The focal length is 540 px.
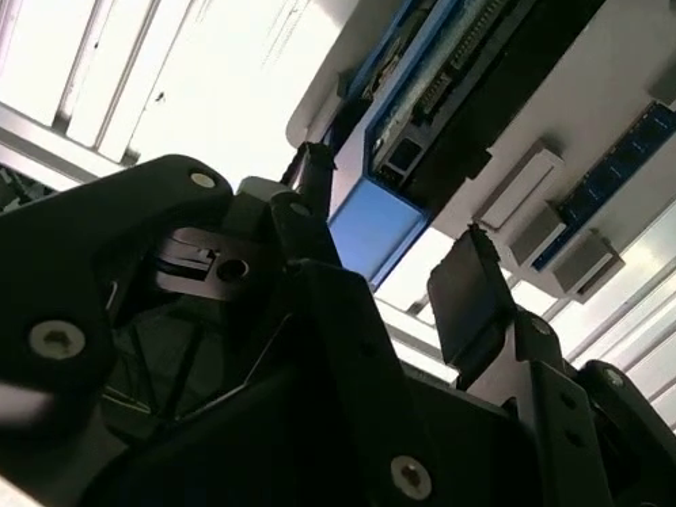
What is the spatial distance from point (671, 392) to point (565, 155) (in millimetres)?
225

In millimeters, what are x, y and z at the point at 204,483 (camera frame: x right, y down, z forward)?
(-15, 26, 62)

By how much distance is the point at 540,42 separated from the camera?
0.12 m

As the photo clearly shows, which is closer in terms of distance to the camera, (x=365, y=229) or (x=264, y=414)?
(x=264, y=414)

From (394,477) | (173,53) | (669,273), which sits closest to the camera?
(394,477)

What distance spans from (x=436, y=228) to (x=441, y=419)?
0.24m

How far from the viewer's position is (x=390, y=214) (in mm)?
143

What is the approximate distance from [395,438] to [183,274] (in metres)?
0.05

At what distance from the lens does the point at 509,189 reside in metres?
0.29

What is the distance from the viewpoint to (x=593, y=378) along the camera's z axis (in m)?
0.11

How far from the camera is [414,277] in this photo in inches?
13.61

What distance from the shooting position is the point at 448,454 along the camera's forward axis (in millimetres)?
79

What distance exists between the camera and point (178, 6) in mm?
264

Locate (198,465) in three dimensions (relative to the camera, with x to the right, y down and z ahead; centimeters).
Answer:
(-1.6, 2.5, 6.4)

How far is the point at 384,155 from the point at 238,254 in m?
0.05

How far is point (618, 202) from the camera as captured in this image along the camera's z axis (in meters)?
0.30

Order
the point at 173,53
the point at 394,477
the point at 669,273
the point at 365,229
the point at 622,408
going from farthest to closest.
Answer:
the point at 669,273 → the point at 173,53 → the point at 365,229 → the point at 622,408 → the point at 394,477

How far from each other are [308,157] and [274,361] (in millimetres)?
67

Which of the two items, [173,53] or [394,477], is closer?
[394,477]

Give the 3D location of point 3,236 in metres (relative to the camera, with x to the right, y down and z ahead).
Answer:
(-0.044, -0.002, 0.072)

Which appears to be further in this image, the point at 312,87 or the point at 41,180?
the point at 41,180

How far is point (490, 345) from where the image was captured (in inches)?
4.67

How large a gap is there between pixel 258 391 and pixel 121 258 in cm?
2.9
